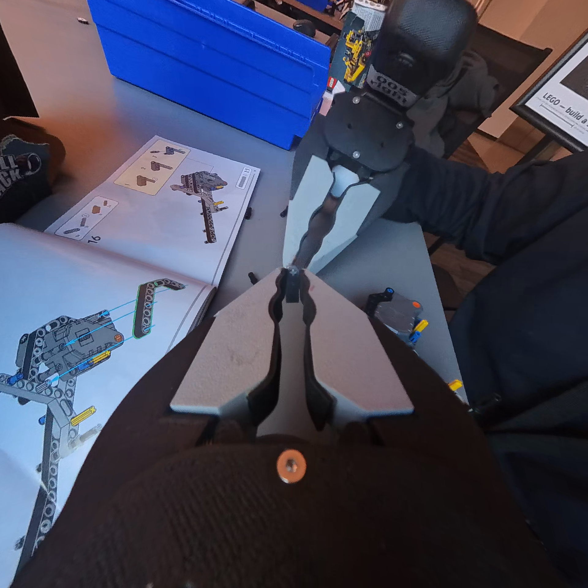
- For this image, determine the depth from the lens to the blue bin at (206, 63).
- I'd say 12.1 in.
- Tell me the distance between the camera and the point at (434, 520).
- 1.7 in or so.
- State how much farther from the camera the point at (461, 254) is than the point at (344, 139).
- 67.2 in behind.
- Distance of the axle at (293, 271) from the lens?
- Estimated at 5.7 in.
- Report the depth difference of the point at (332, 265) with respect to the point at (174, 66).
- Something like -2.4 in.
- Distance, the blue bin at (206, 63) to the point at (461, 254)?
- Looks like 83.8 in.
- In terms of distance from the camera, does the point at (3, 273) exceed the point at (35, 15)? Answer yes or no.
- No.
